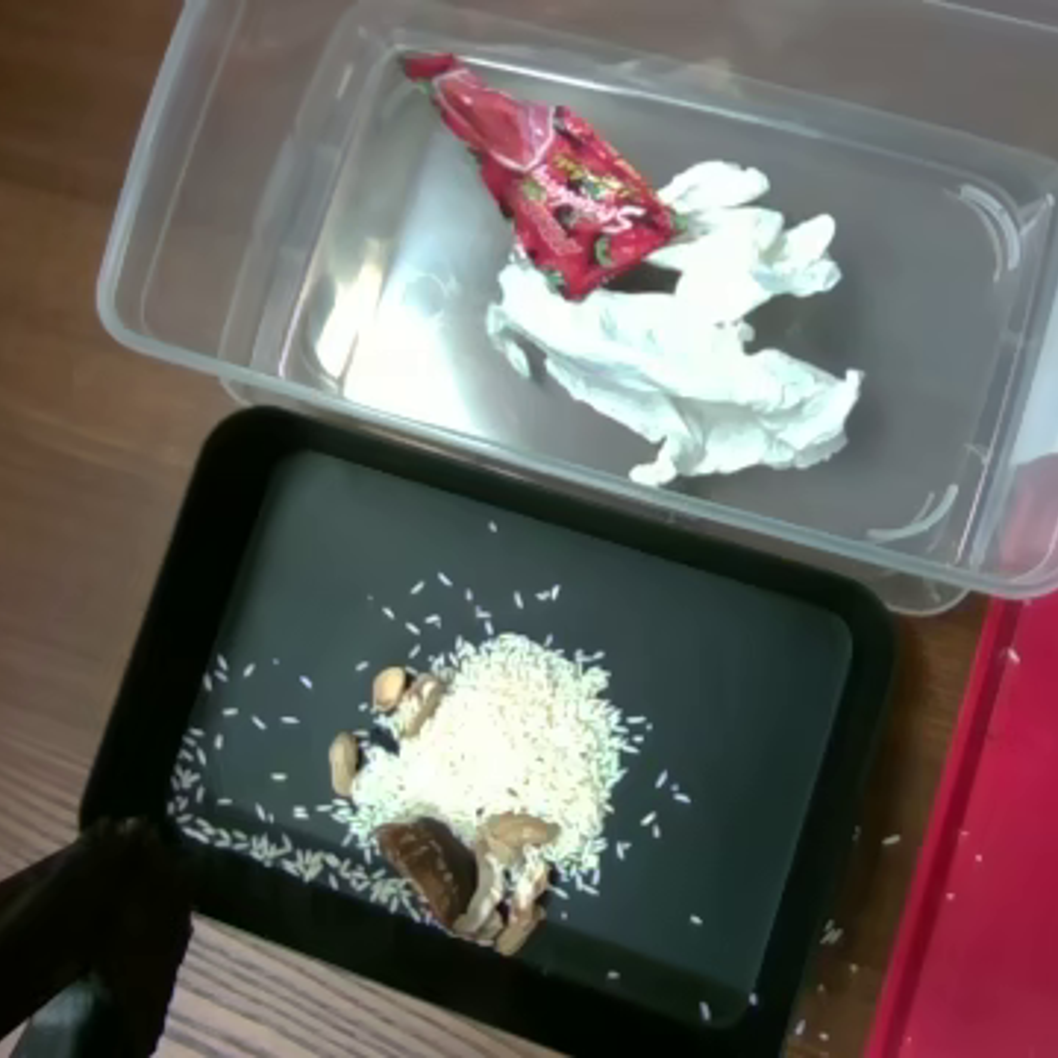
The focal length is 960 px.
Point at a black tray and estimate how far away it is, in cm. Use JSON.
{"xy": [742, 642], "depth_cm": 37.2}
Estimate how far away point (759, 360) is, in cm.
34.2
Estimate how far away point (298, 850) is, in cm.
38.0
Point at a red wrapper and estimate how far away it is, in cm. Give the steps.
Location: (586, 210)
Edges: (488, 189), (577, 116)
Span in the image = sqrt((577 - 488)^2 + (189 - 116)^2) = 115 px
Real span: about 4.6 cm
Depth = focal length * real span / span in the image = 960 * 4.6 / 115 = 38.4 cm
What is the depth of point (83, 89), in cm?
43.0
